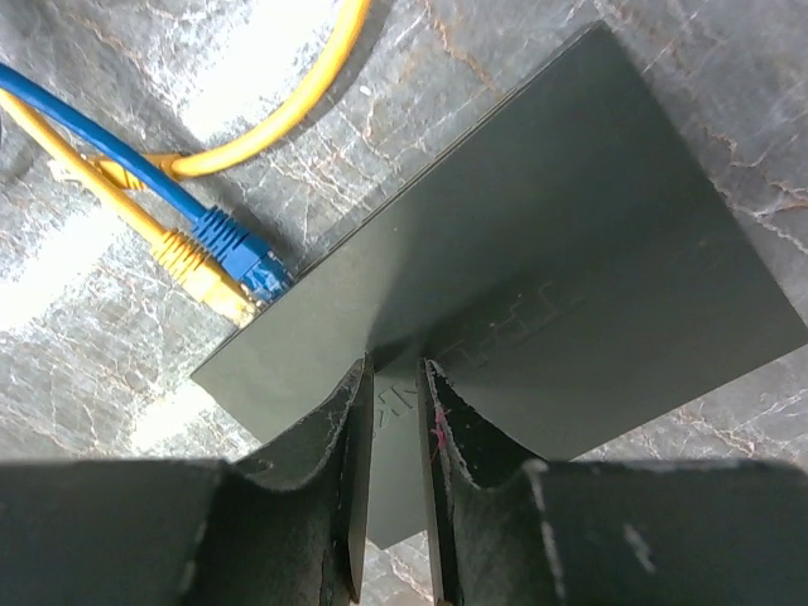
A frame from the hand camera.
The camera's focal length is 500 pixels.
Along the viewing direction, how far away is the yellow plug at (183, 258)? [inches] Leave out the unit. 6
